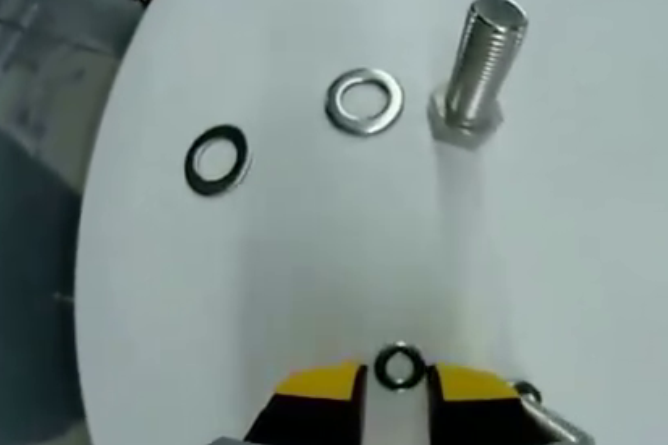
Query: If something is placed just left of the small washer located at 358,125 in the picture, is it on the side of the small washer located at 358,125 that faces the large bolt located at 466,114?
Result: no
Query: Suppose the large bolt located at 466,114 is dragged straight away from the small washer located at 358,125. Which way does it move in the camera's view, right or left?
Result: right
